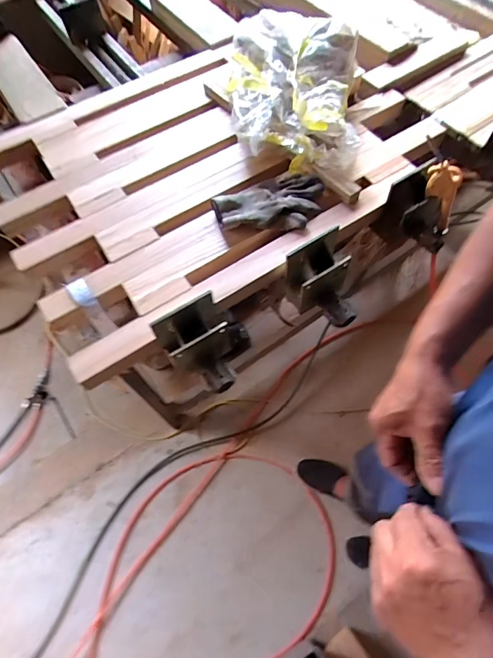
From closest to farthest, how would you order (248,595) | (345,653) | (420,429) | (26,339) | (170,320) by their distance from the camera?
(420,429) < (170,320) < (345,653) < (248,595) < (26,339)

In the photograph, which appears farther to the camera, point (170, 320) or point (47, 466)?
point (47, 466)

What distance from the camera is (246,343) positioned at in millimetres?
1444

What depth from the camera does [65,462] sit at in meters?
1.334

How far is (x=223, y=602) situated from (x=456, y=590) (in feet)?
3.576

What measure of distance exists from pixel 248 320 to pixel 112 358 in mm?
889

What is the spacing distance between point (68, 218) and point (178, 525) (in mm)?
964

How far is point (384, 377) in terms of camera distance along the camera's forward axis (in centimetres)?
140.6

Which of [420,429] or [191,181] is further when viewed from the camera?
[191,181]

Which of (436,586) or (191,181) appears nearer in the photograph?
(436,586)

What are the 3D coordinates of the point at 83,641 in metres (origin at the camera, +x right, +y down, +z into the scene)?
(-0.464, 0.887, 1.130)

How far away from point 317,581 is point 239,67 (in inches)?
52.04

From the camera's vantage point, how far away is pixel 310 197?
0.730m

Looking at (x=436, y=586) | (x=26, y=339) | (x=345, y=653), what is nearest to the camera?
(x=436, y=586)

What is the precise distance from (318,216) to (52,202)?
50.2 cm

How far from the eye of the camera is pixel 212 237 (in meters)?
0.721

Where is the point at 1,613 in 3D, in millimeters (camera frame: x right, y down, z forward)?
(-714, 829, 1164)

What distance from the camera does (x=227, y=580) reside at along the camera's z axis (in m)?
1.196

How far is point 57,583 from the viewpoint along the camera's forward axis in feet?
3.937

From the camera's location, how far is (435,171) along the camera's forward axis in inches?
27.22

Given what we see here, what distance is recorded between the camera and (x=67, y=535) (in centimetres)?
125.2

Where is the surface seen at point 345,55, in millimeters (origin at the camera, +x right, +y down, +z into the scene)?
(191, -524, 751)

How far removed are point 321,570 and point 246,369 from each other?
2.171ft
